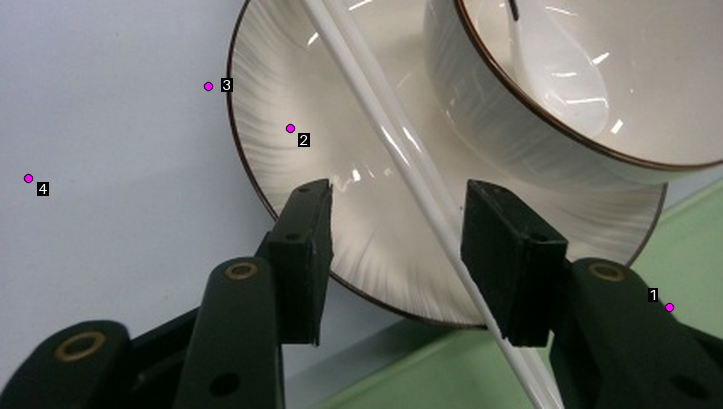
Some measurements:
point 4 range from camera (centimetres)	14
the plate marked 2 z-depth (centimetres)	15
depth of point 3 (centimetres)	16
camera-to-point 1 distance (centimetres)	17
